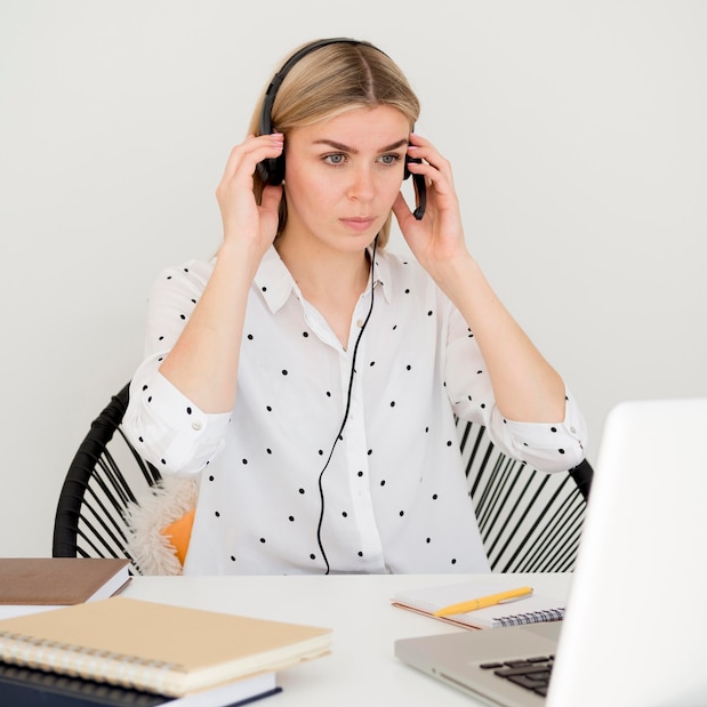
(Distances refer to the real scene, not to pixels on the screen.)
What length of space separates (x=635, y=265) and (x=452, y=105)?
56 cm

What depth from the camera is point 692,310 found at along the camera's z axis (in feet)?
7.60

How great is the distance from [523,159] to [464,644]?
1.53 m

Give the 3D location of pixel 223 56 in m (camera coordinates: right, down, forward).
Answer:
(-0.28, -0.64, 2.14)

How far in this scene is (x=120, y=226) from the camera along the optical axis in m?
2.15

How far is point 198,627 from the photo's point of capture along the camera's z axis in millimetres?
845

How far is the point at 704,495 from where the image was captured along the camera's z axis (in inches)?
23.6

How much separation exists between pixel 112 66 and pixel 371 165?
804 millimetres

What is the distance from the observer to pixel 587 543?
0.57 meters

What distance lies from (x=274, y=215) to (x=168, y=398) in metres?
0.40

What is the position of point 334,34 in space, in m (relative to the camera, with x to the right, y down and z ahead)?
(-0.04, -0.70, 2.17)

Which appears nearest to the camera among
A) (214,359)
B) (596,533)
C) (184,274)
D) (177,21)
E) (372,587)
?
(596,533)

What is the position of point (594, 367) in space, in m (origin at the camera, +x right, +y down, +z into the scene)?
(0.56, 0.03, 2.30)

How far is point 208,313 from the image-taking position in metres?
1.47

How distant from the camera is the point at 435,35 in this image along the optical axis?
7.22 feet

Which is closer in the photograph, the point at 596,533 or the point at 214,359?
the point at 596,533

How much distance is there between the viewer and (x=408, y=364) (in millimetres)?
1752

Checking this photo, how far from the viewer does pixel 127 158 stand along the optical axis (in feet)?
7.01

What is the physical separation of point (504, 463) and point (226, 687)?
4.89 feet

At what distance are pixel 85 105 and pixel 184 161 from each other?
0.78 feet

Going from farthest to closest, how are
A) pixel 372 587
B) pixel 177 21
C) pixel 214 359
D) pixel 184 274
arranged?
pixel 177 21
pixel 184 274
pixel 214 359
pixel 372 587

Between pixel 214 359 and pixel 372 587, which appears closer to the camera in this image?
pixel 372 587

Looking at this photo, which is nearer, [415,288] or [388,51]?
[415,288]
